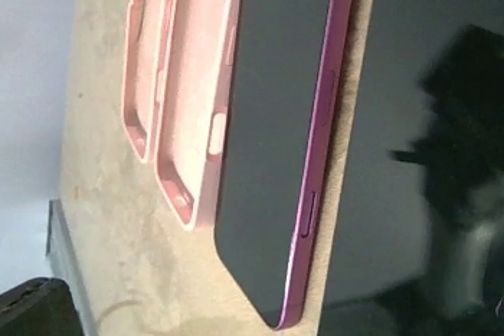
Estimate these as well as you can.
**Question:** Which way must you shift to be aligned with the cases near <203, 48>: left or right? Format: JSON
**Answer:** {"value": "left"}

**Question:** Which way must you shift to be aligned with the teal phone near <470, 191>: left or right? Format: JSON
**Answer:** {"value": "right"}

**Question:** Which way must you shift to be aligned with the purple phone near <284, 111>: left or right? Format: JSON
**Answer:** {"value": "left"}

